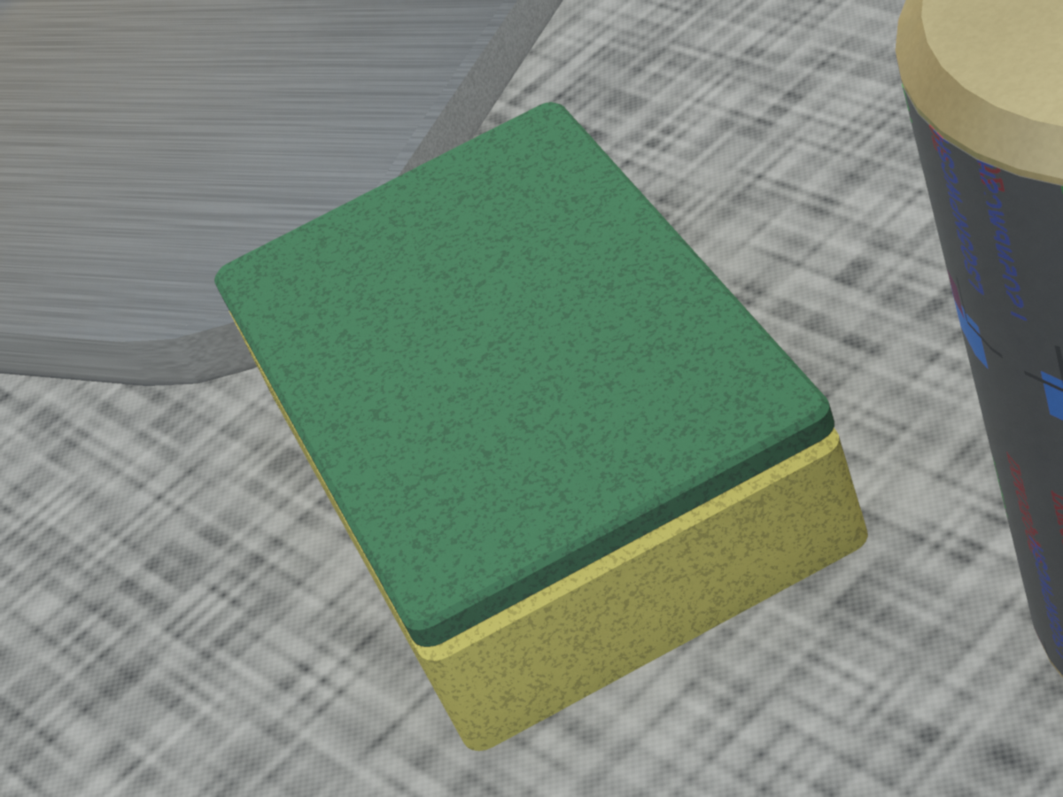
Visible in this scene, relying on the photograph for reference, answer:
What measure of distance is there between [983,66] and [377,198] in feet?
0.589

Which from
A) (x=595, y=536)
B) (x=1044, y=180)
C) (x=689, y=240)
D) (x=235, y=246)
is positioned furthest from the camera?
(x=235, y=246)

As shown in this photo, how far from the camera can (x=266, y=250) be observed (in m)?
0.432

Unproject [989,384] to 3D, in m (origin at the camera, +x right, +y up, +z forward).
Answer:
(0.060, 0.002, 0.304)

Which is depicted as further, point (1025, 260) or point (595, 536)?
point (595, 536)

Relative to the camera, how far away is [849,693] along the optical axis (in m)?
0.355

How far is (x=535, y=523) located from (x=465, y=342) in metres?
0.049

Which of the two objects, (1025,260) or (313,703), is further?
(313,703)

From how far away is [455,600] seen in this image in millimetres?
349

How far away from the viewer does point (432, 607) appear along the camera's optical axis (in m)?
0.349

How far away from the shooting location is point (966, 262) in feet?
0.947

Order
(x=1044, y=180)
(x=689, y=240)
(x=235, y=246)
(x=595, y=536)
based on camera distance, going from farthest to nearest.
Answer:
(x=235, y=246), (x=689, y=240), (x=595, y=536), (x=1044, y=180)

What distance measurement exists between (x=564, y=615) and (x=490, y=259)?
0.258 ft

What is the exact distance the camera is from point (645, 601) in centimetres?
36.2

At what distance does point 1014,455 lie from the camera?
308 millimetres

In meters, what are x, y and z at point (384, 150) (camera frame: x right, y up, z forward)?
(-0.031, 0.053, 0.499)

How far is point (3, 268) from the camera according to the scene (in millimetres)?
510

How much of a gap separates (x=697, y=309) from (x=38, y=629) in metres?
0.135

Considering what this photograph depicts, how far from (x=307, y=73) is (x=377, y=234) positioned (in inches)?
4.63

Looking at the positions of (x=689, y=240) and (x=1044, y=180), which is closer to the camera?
(x=1044, y=180)

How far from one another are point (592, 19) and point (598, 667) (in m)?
0.198

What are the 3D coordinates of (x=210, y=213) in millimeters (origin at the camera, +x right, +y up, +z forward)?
(-69, 40, 501)

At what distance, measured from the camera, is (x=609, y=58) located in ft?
1.655
